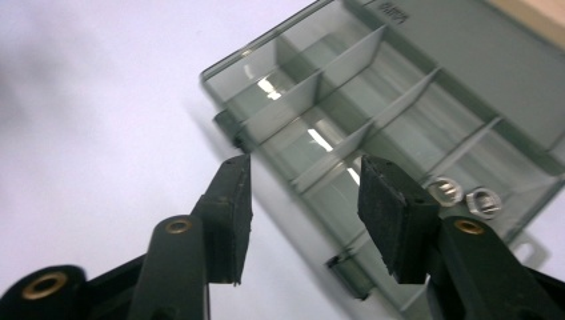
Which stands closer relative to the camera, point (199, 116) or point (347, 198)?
point (347, 198)

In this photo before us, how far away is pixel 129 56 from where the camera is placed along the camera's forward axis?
25.2 centimetres

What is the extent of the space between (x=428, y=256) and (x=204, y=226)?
0.185 feet

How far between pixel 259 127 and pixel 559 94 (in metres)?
0.234

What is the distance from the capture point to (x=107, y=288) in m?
0.062

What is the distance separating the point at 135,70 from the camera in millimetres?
246

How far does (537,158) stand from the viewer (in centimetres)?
17.8

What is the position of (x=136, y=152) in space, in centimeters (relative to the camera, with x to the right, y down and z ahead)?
(-10.9, -0.5, 21.7)

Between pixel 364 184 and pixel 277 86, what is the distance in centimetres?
15.9

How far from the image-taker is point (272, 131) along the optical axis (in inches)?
8.37

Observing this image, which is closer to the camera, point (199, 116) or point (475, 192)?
point (475, 192)

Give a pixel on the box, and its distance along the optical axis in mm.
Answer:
(399, 120), 222 mm

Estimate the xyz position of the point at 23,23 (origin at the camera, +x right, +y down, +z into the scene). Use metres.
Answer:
(-0.239, -0.126, 0.267)

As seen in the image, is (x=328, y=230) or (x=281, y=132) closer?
(x=328, y=230)

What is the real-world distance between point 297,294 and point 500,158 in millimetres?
173

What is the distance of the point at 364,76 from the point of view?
238 mm

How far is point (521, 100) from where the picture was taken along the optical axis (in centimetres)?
22.2

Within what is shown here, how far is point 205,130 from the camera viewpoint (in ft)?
0.734
